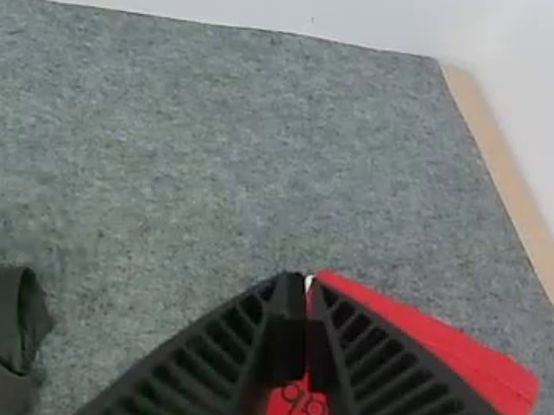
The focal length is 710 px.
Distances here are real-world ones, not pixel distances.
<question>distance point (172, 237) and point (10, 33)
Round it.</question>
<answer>That's roughly 20 centimeters.</answer>
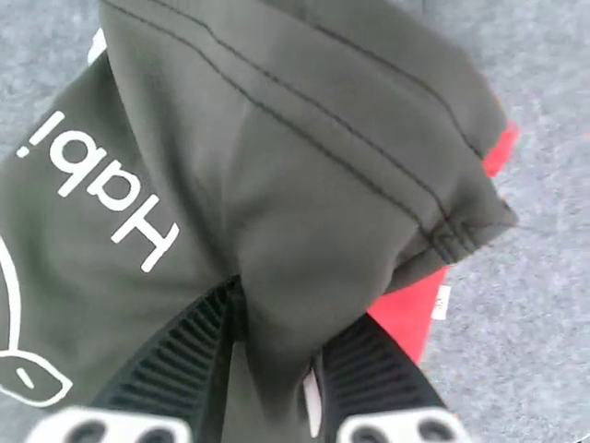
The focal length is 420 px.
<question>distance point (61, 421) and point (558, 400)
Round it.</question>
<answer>That's roughly 31 centimeters.</answer>
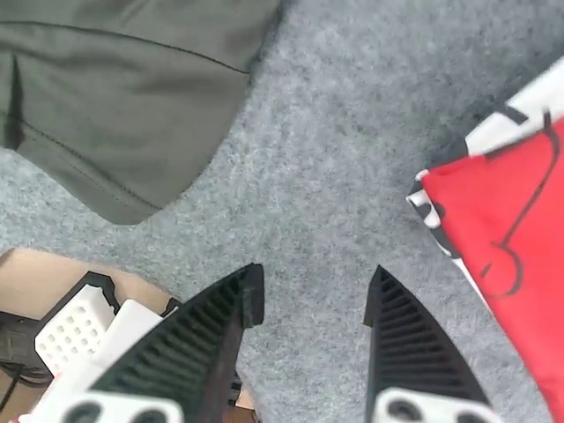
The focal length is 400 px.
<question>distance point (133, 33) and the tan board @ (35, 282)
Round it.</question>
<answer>That's roughly 17 centimeters.</answer>
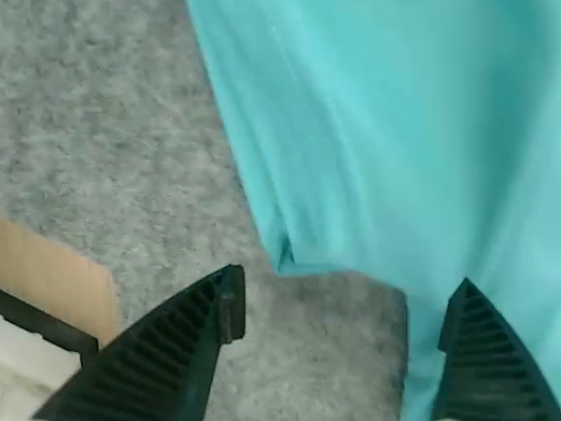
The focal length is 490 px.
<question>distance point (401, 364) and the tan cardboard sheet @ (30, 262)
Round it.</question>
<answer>That's roughly 14 centimeters.</answer>
